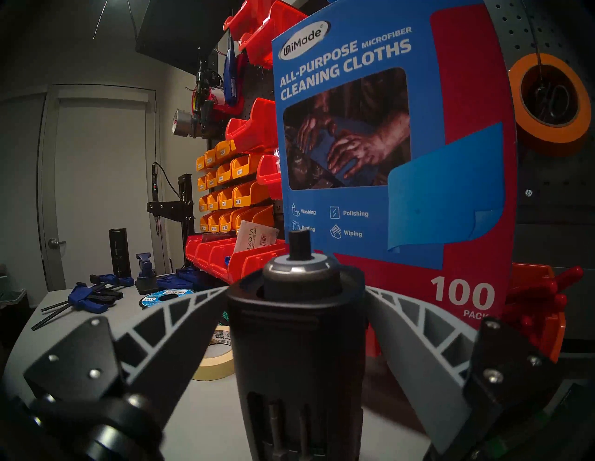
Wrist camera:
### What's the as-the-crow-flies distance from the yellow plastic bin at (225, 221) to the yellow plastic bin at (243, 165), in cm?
18.4

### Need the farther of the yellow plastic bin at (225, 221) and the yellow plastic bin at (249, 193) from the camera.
yellow plastic bin at (225, 221)

